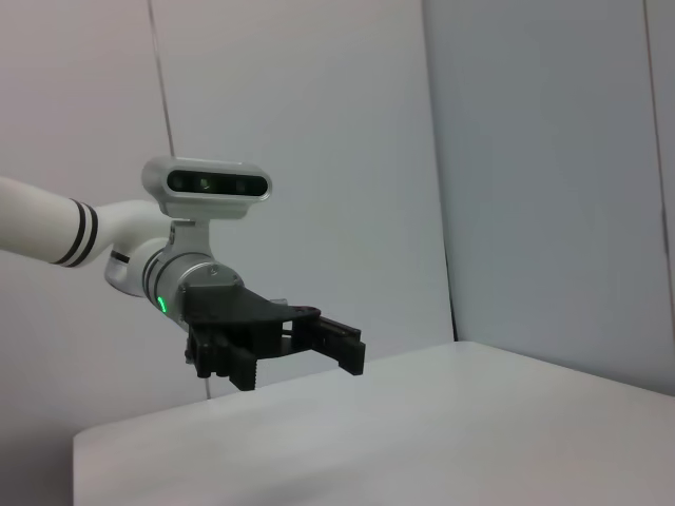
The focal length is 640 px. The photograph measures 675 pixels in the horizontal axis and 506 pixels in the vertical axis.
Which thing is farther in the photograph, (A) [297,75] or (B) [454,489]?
(A) [297,75]

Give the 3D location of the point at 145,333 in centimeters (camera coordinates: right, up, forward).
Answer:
(-26.7, -10.7, 85.9)

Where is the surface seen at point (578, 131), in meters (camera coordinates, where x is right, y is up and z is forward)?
(0.283, 0.149, 0.779)

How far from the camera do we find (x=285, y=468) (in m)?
0.636

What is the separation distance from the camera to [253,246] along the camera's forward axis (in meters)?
0.912

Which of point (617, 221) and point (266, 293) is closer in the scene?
point (617, 221)

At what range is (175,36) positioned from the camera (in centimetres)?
85.6

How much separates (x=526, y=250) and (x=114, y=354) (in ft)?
1.885

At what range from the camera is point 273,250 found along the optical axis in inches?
36.38

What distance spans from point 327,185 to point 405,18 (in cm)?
29.2

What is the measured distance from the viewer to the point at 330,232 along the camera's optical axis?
0.960 meters

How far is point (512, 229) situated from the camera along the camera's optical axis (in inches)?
35.85

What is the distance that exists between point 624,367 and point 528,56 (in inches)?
16.06

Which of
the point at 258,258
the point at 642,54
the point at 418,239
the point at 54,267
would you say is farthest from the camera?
the point at 418,239

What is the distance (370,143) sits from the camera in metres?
0.981

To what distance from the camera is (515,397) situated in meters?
0.757

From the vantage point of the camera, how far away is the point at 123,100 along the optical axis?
2.731 ft

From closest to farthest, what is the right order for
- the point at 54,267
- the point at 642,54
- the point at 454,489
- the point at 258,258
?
the point at 454,489 < the point at 642,54 < the point at 54,267 < the point at 258,258

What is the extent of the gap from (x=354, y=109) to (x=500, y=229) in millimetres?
282

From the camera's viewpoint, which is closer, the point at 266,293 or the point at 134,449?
the point at 134,449

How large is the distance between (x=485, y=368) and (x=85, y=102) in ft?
2.077

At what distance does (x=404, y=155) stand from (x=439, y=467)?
1.775 feet

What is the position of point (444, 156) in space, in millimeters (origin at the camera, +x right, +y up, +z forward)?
(160, 156, 1022)
